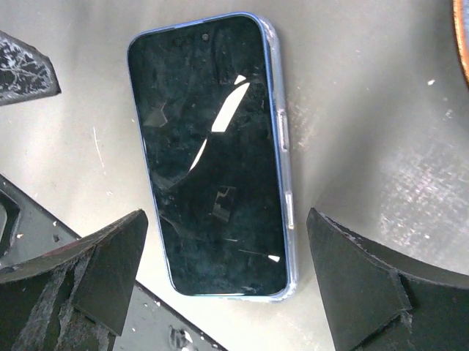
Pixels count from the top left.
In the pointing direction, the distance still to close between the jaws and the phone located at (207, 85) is 4.5 centimetres.
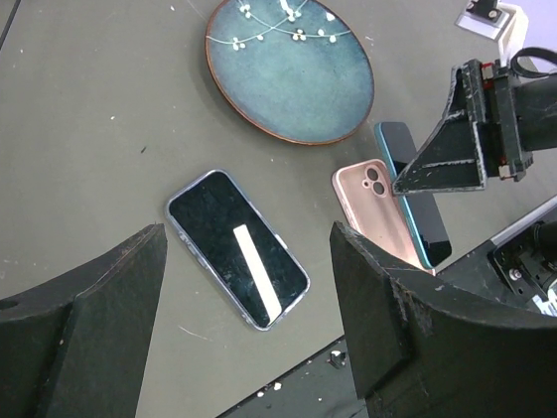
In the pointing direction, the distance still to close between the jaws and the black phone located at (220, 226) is 12.2 centimetres.
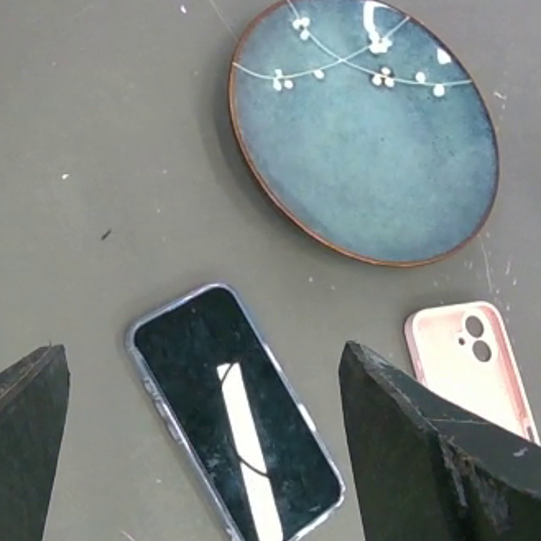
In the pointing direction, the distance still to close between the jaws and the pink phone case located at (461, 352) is 16.4 centimetres.
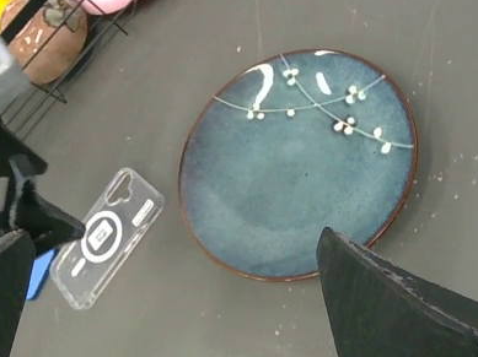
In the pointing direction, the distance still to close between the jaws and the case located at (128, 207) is 23.0 centimetres.
